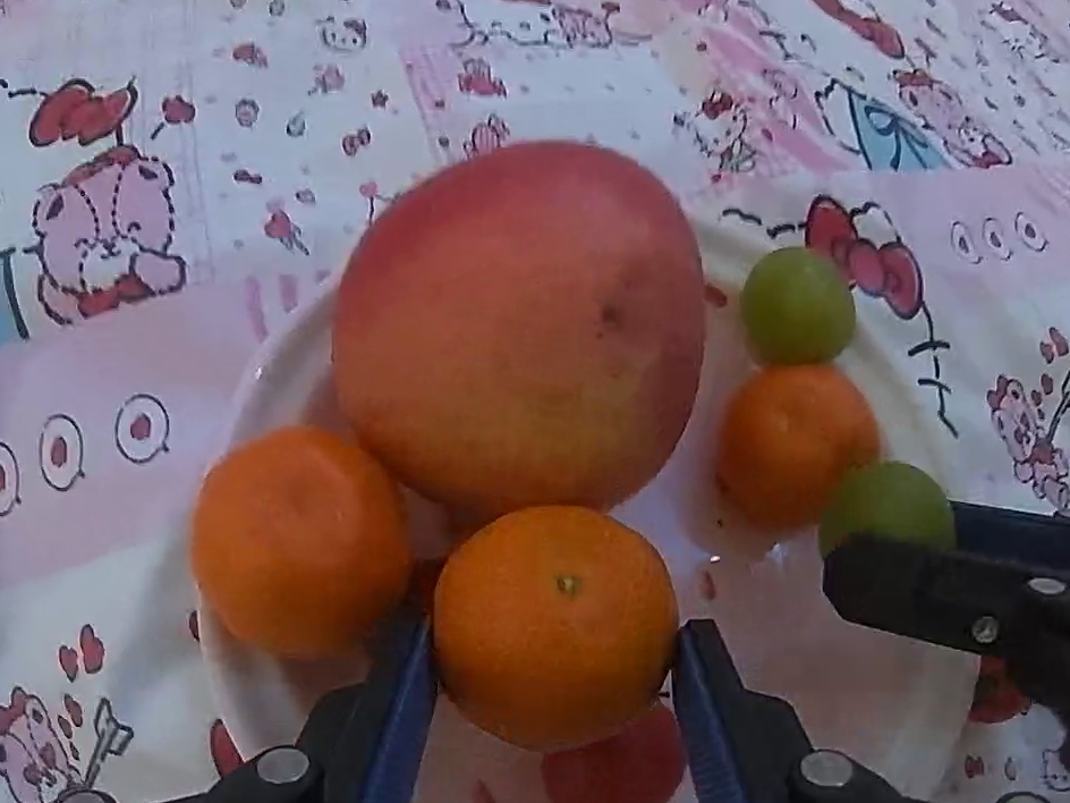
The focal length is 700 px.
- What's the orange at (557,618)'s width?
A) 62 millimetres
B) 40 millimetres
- B)
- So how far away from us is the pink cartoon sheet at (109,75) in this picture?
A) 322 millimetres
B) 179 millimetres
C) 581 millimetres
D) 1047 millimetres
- B)
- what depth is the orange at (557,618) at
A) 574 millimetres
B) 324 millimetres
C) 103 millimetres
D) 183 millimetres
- C)
